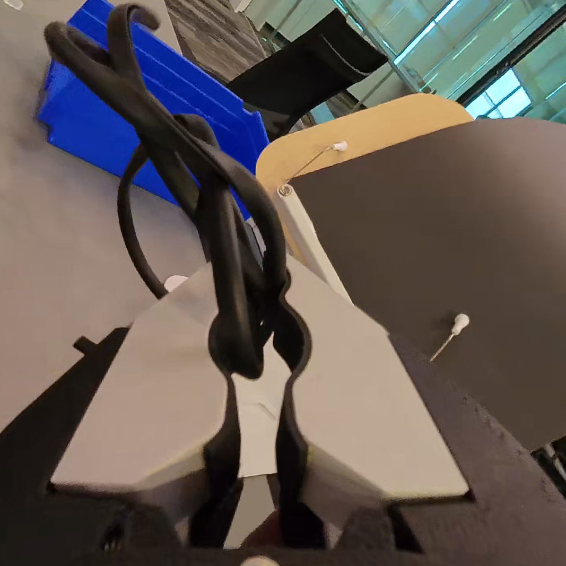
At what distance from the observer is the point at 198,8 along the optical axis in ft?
12.793

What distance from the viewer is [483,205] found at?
413mm

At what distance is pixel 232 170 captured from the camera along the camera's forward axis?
0.091 metres

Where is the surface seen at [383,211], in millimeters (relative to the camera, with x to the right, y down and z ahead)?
(88, -64, 396)

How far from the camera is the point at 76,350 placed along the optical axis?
1.142 feet

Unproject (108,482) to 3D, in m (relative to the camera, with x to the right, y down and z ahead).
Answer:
(-0.027, 0.030, 0.062)

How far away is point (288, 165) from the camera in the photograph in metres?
0.421

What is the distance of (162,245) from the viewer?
1.650ft

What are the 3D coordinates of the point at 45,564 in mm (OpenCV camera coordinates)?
(-31, 36, 52)

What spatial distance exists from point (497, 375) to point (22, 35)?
680 millimetres

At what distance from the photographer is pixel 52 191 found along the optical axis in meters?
0.430

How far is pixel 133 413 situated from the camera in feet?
0.239

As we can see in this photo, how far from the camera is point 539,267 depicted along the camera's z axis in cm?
39.1
